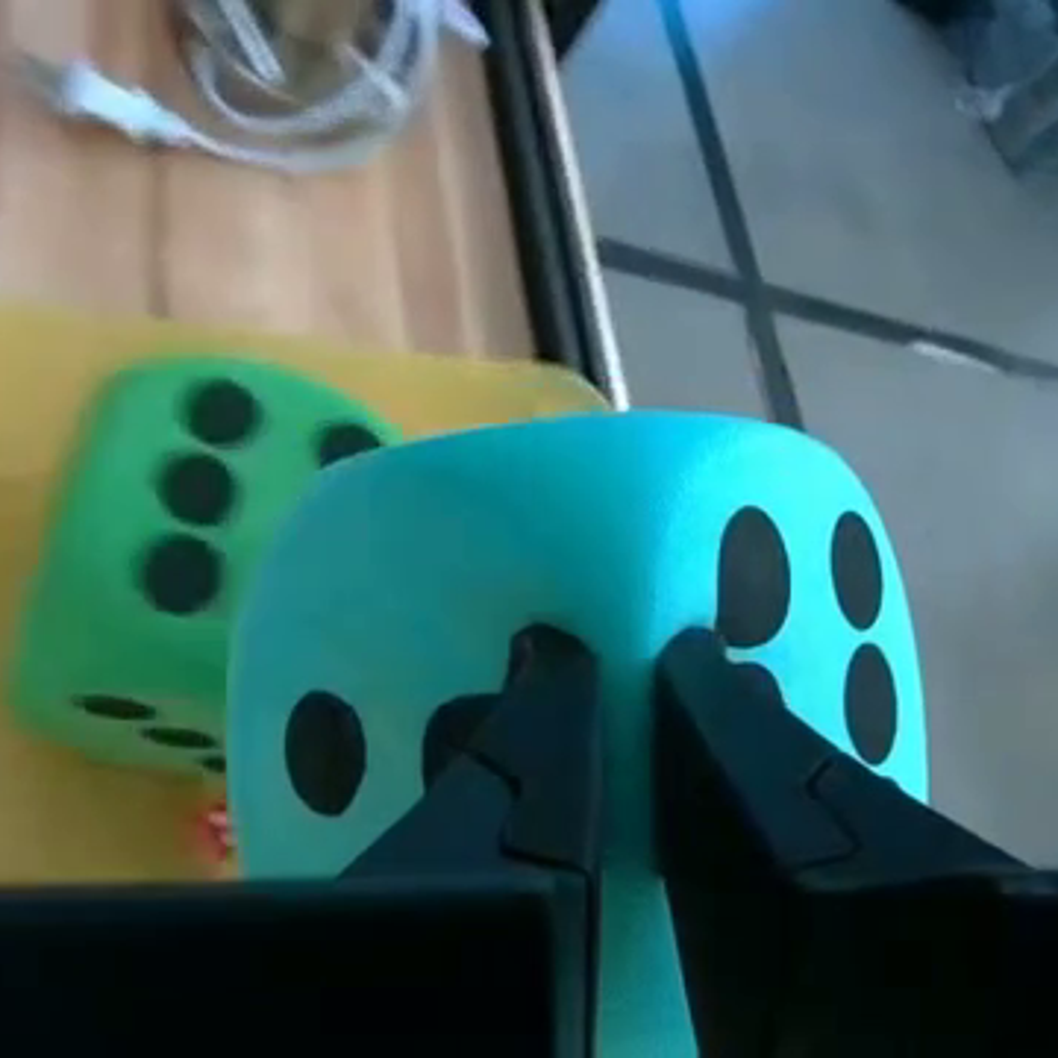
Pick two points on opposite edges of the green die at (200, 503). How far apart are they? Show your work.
Real size ≈ 9.5 cm
Opposite edges: (75, 745), (272, 367)
Apparent size = √((272 - 75)² + (745 - 367)²) = 426 px
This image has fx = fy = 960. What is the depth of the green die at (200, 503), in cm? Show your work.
Depth = focal length × real size / apparent size = 960 × 9.5 / 426 = 21.4 cm
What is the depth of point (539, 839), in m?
0.063
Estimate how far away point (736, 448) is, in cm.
11.5
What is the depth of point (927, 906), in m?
0.042
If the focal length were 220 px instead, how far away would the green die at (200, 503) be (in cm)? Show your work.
Depth = focal length × real size / apparent size = 220 × 9.5 / 426 = 4.9 cm
